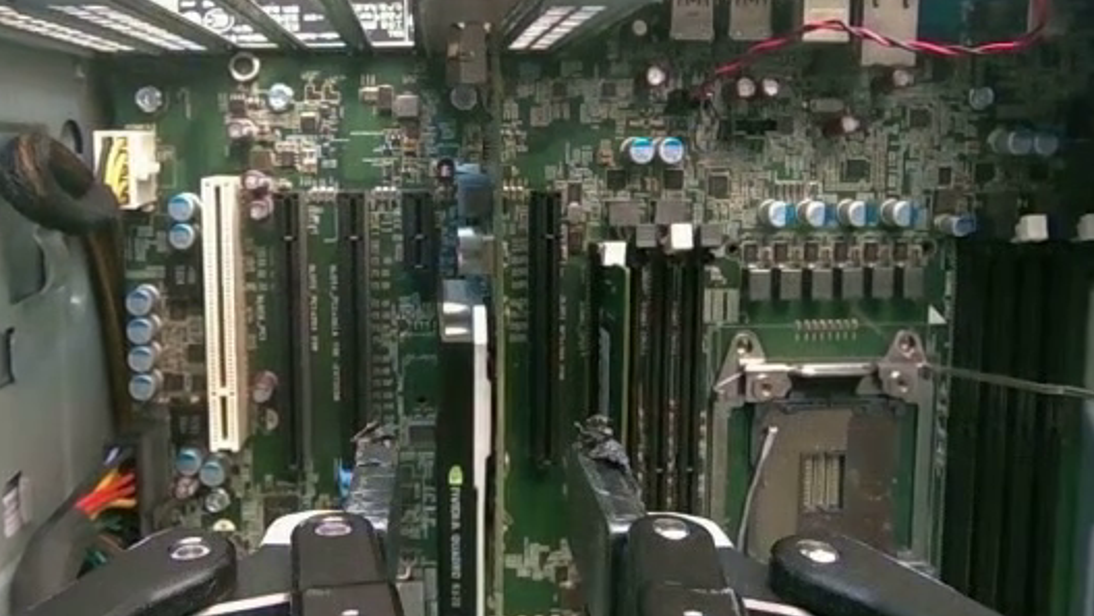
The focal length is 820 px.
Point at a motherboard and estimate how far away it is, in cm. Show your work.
Position in the image: (682, 254)
Endpoints: (133, 398), (953, 291)
Size in pixels = sqrt((953 - 133)^2 + (398 - 291)^2) = 827 px
Physical size: about 27.2 cm
Depth = focal length * physical size / size in pixels = 820 * 27.2 / 827 = 27.0 cm
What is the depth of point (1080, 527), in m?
0.28
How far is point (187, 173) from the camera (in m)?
0.26
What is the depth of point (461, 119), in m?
0.26
